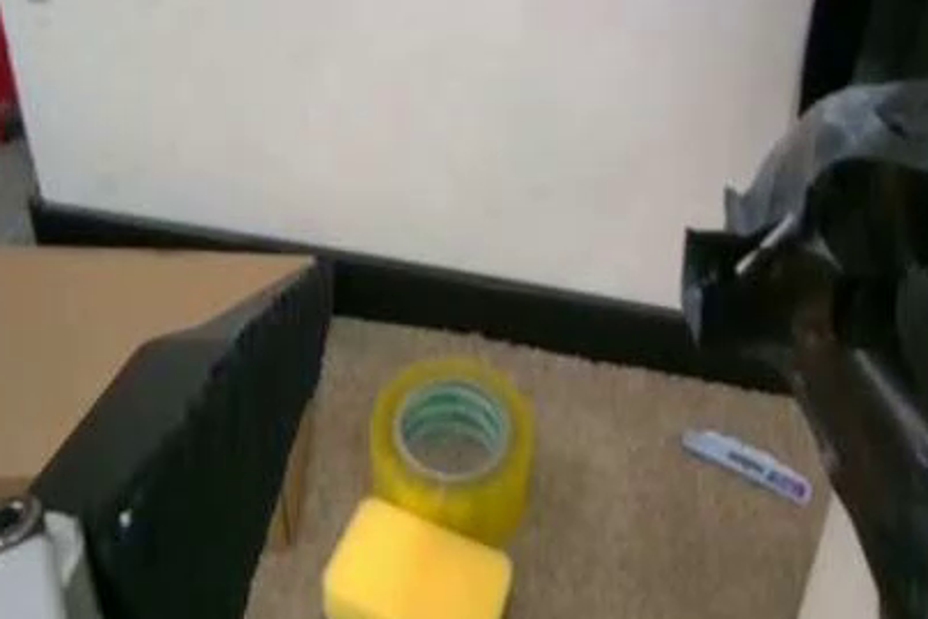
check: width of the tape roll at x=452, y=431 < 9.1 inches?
Yes
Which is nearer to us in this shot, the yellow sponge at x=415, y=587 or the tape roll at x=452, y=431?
The yellow sponge
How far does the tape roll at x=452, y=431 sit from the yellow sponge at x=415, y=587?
13.3 centimeters
